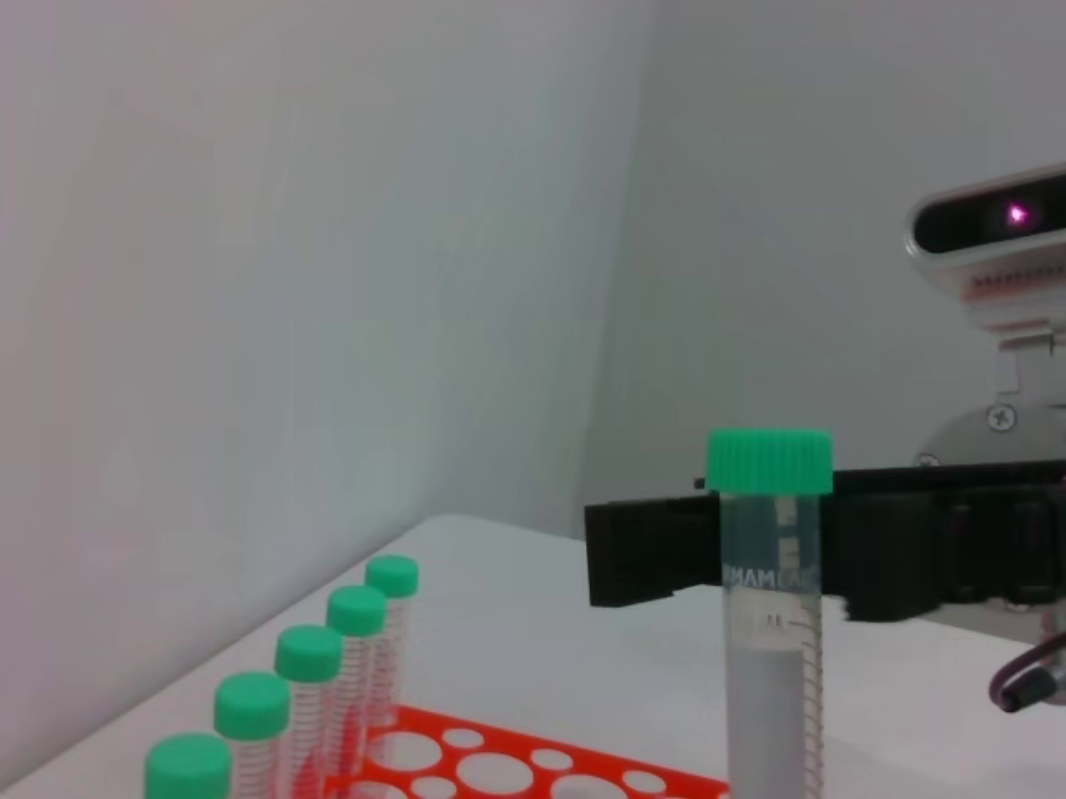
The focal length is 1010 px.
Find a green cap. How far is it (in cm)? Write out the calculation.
Location: (187, 766)
Endpoints: (145, 766), (230, 766)
Size in pixels = 230 − 145 = 85 px
Real size ≈ 2.1 cm
Depth = focal length × real size ÷ size in pixels = 1010 × 2.1 ÷ 85 = 25.0 cm
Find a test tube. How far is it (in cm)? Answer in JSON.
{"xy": [308, 648], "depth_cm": 34.2}
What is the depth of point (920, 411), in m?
1.00
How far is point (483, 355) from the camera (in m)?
0.83
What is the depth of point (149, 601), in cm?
51.1
